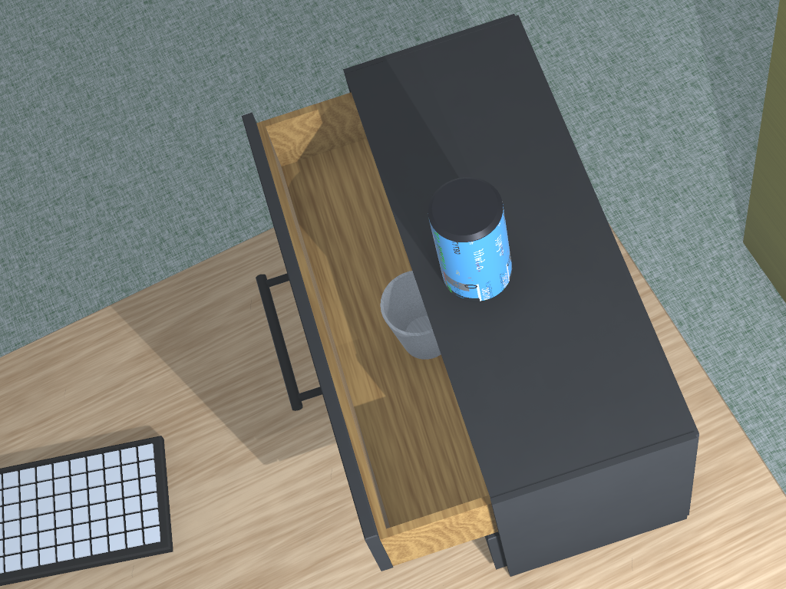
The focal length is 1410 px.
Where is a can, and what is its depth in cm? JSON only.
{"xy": [470, 238], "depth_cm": 121.7}
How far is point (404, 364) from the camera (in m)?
1.42
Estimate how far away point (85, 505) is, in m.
1.51
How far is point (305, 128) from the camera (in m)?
1.50
